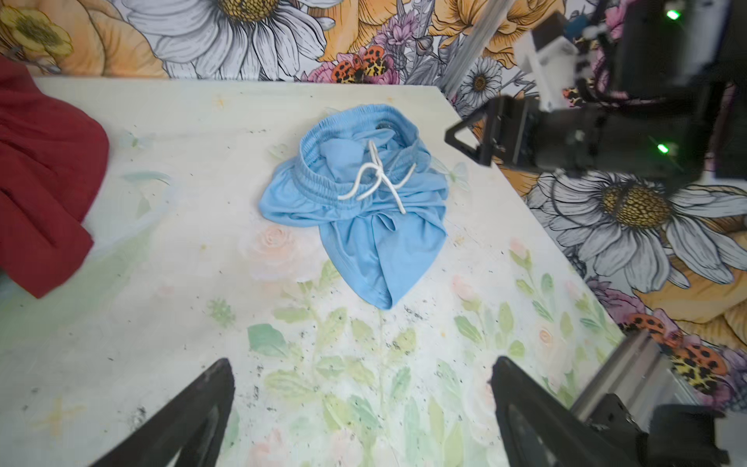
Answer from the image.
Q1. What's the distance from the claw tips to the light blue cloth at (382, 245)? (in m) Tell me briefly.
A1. Something like 0.326 m.

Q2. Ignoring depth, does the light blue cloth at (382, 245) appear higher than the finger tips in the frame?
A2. Yes.

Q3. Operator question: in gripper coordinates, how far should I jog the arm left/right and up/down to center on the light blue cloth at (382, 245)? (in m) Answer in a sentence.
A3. Shift 0.032 m to the right and 0.126 m down.

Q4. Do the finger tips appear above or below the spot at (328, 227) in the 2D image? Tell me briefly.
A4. The finger tips appear below the spot at (328, 227) in the 2D image.

